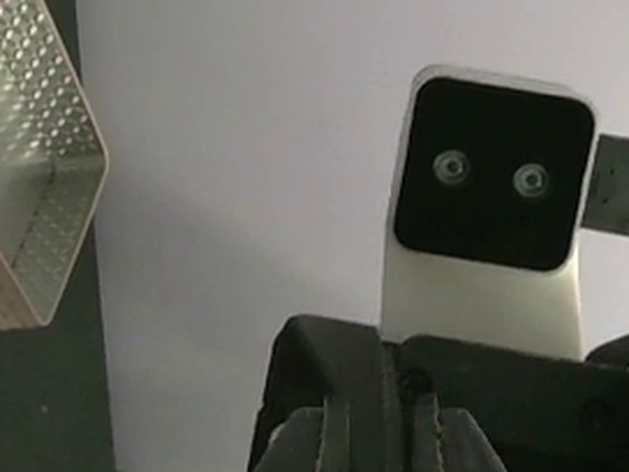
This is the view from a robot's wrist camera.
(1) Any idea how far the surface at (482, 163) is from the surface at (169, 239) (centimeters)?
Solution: 66.3 centimetres.
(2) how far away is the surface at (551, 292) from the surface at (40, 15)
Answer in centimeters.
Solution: 50.4 centimetres.
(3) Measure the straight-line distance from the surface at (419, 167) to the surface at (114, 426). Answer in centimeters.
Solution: 71.3 centimetres.
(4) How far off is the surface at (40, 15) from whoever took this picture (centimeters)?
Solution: 61.5 centimetres.
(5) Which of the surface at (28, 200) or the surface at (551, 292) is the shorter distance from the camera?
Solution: The surface at (551, 292).
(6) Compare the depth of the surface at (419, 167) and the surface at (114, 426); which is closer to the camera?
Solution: The surface at (419, 167).
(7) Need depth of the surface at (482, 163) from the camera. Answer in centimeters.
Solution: 19.7 centimetres.
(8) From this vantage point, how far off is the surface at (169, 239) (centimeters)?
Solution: 83.8 centimetres.
